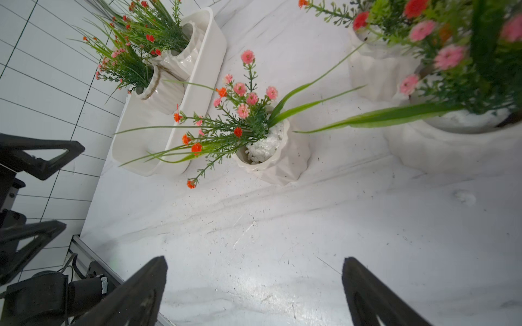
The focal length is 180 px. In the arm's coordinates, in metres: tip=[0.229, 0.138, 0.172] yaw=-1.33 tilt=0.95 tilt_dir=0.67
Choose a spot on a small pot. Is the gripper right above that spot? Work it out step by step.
Small pot: pixel (162, 94)
Going straight down, the gripper lands at: (320, 251)
Gap right in the image ≈ -0.308 m
Gap up in the image ≈ 0.305 m
Image right, in the arm's axes = (cos(yaw), sin(yaw)) = (cos(-1.33), sin(-1.33)) = (0.238, -0.971)
Image up, in the arm's axes = (-sin(yaw), cos(yaw)) = (0.971, 0.238)
Move = gap right × image right + gap up × image up = -0.308 × (0.238, -0.971) + 0.305 × (0.971, 0.238) = (0.223, 0.372) m
Goal = tip + move = (0.229, 0.138) + (0.223, 0.372) = (0.452, 0.510) m
Length of the move = √(0.223² + 0.372²) = 0.434 m
Lined up (within 0.02 m)? 0.434 ≥ 0.02, so no
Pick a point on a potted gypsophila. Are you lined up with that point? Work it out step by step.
Potted gypsophila: pixel (251, 135)
Going straight down, the gripper lands at: (320, 251)
Gap right in the image ≈ -0.035 m
Gap up in the image ≈ 0.108 m
Image right, in the arm's axes = (cos(yaw), sin(yaw)) = (cos(-1.33), sin(-1.33)) = (0.238, -0.971)
Image up, in the arm's axes = (-sin(yaw), cos(yaw)) = (0.971, 0.238)
Move = gap right × image right + gap up × image up = -0.035 × (0.238, -0.971) + 0.108 × (0.971, 0.238) = (0.097, 0.060) m
Goal = tip + move = (0.229, 0.138) + (0.097, 0.060) = (0.326, 0.198) m
Length of the move = √(0.097² + 0.060²) = 0.114 m
Lined up (within 0.02 m)? 0.114 ≥ 0.02, so no
